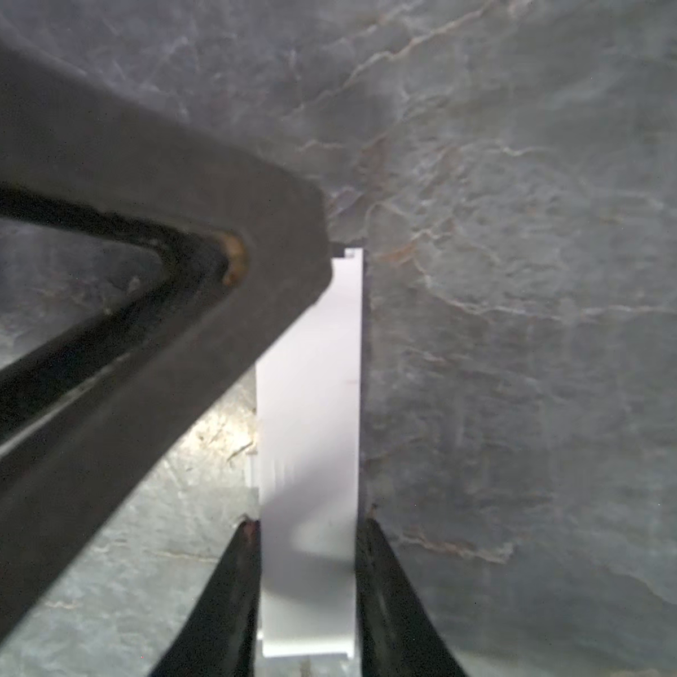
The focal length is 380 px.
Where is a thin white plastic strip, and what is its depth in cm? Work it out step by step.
Position in the image: (310, 368)
Edges: (258, 452), (357, 454)
Apparent size = √((357 − 258)² + (454 − 452)²) = 99 px
Physical size ≈ 2.4 cm
Depth = focal length × physical size / apparent size = 380 × 2.4 / 99 = 9.2 cm
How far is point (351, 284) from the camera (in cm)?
8.6
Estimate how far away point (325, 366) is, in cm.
8.9
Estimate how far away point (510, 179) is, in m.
0.082
